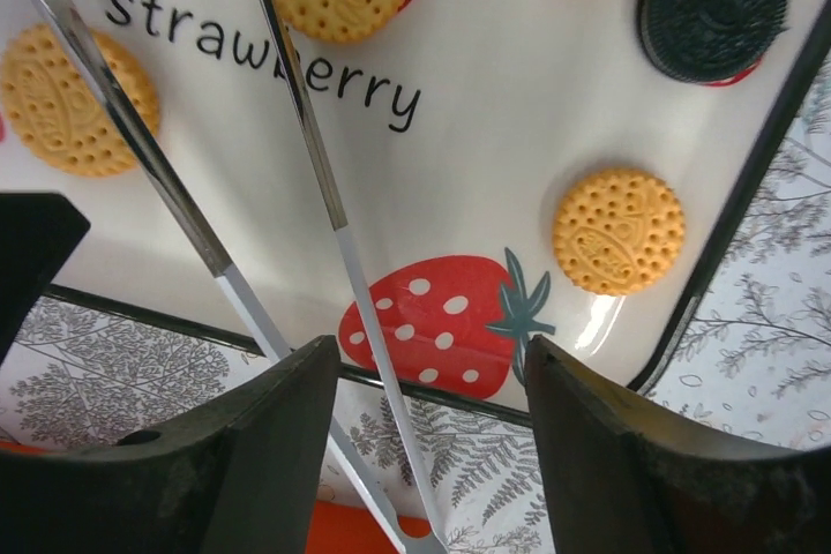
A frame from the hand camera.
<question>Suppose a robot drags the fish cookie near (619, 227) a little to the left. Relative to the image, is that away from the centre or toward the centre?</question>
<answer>toward the centre</answer>
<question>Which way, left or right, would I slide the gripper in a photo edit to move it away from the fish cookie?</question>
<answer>left</answer>
